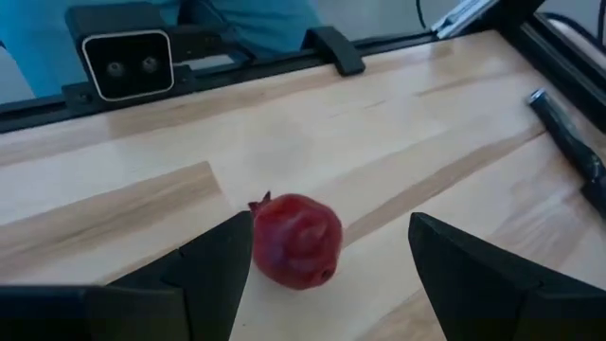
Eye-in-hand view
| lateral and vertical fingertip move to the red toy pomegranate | Left 14 mm, then down 22 mm |
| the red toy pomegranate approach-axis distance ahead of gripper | 23 mm |
